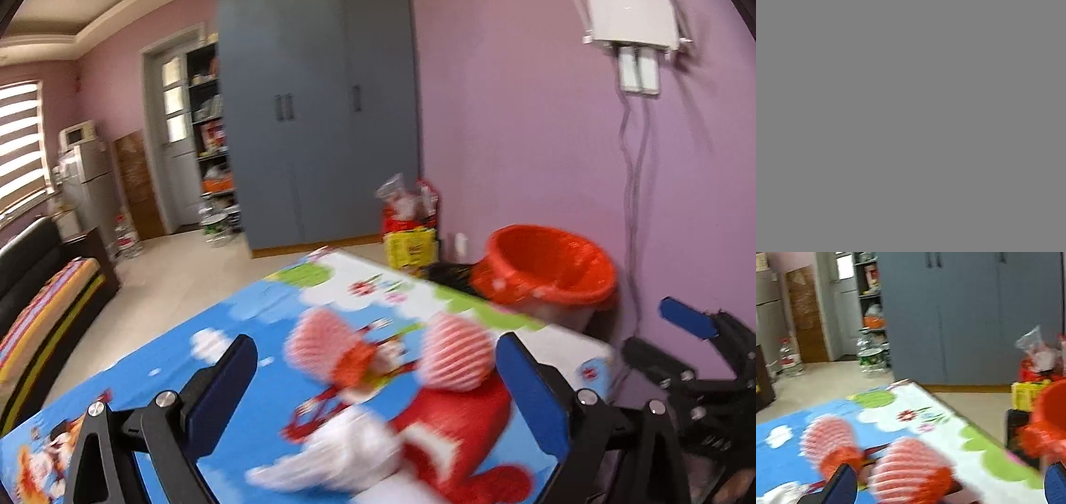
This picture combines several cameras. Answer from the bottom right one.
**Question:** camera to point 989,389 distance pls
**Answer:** 1.96 m

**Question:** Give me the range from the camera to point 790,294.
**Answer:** 3.30 m

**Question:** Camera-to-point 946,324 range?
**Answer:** 1.85 m

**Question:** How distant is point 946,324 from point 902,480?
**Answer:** 1.66 m

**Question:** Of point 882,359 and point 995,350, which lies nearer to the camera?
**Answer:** Point 995,350

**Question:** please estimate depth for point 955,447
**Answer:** 0.41 m

